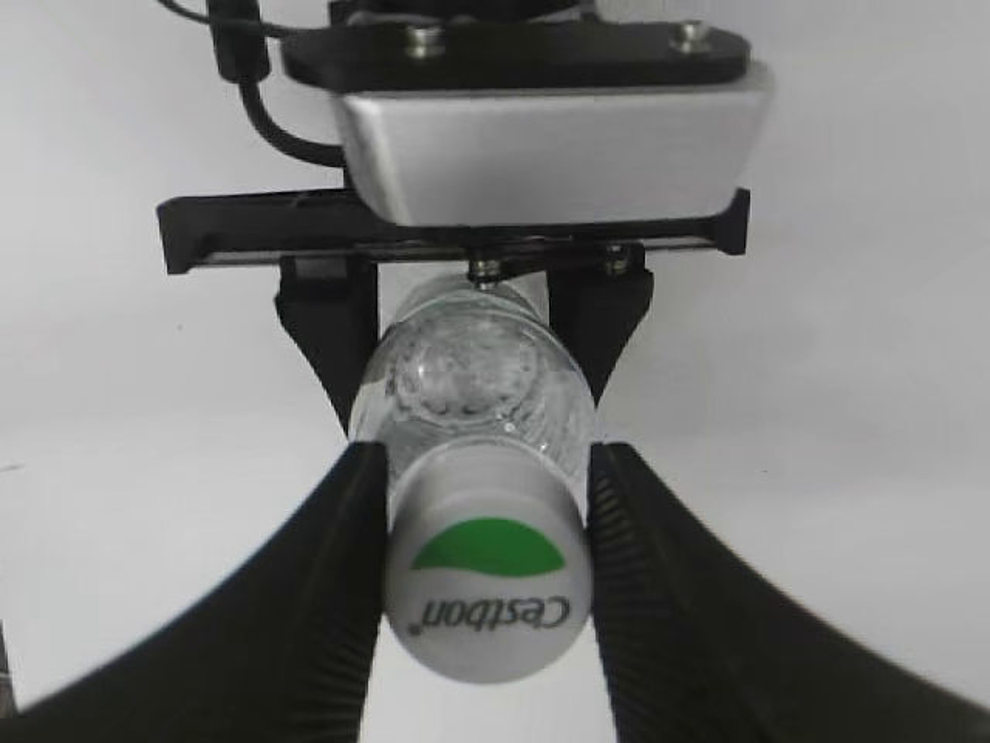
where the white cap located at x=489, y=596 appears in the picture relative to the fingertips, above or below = below
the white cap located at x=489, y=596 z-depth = 10.2 centimeters
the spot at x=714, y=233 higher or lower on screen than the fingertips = higher
